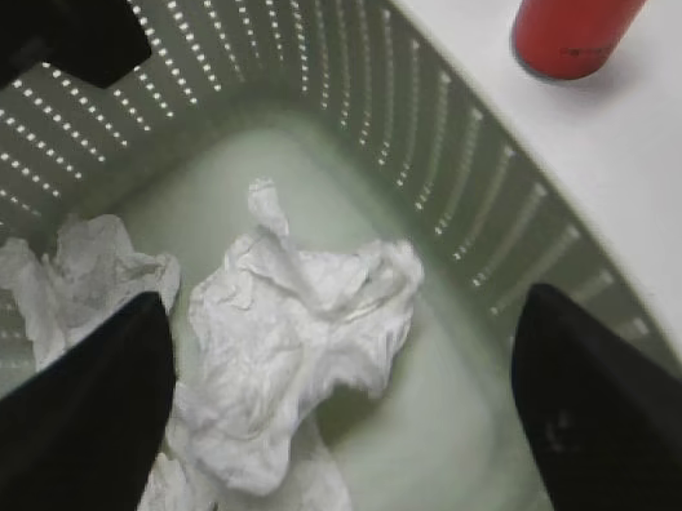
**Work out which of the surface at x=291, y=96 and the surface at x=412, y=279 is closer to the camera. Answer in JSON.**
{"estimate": "surface at x=412, y=279"}

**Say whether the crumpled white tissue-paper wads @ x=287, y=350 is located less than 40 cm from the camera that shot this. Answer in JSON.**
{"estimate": true}

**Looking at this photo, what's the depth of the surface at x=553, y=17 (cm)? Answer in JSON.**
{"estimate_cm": 28.9}

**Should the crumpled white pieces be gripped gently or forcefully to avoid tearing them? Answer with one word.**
Gently

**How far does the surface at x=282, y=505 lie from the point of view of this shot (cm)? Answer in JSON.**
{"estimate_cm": 26.2}

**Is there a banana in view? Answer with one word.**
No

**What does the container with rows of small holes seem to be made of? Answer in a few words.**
Green-grey plastic

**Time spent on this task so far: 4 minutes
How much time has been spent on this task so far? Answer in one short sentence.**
4 minutes have been spent on the task so far.

